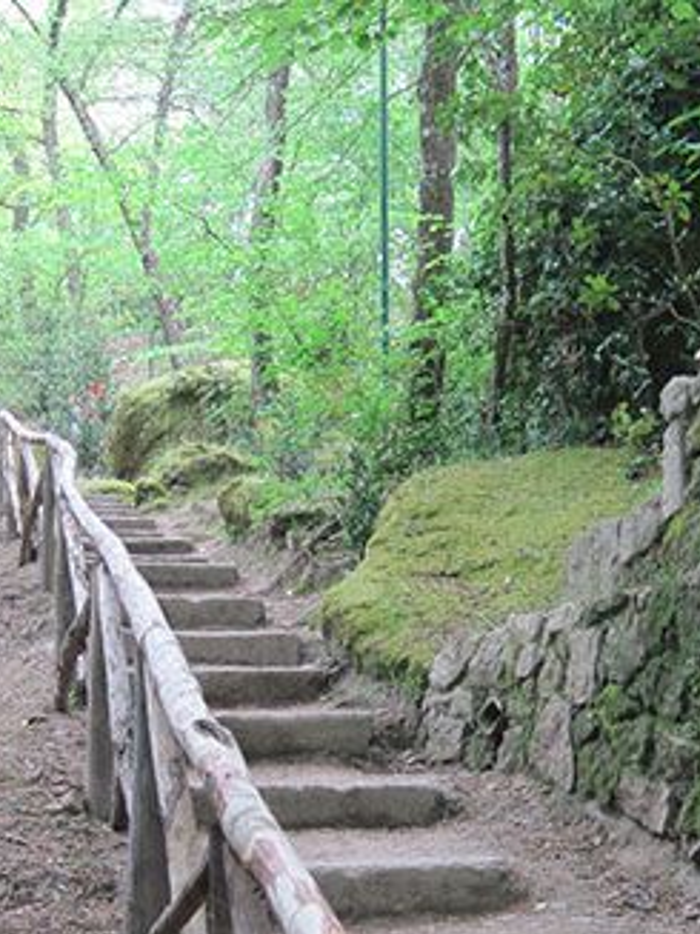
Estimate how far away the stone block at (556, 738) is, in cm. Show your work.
Endpoints: (553, 696), (560, 791)
Actual size: about 36.8 cm
Apparent size = sqrt((560 - 553)^2 + (791 - 696)^2) = 95 px
Focal length: about 1610 px
Depth = focal length * actual size / apparent size = 1610 * 36.8 / 95 = 623.7 cm
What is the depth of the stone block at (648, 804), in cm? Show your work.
Endpoints: (626, 772), (669, 834)
Actual size: about 26.2 cm
Apparent size = sqrt((669 - 626)^2 + (834 - 772)^2) = 75 px
Depth = focal length * actual size / apparent size = 1610 * 26.2 / 75 = 562.4 cm
